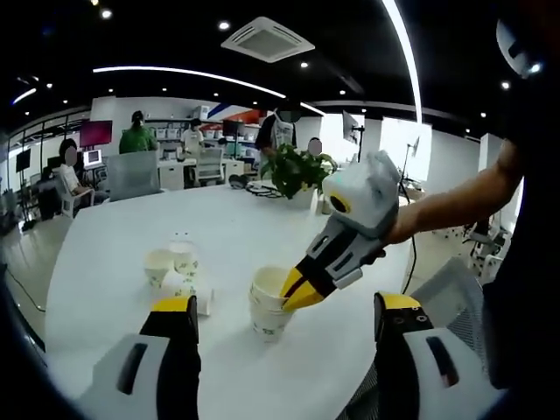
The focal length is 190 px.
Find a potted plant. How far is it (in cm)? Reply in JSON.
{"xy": [298, 172], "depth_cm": 79.2}
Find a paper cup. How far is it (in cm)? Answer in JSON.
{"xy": [158, 262], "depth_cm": 26.9}
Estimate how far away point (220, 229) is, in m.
0.60
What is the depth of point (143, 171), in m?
1.16
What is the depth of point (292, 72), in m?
3.47
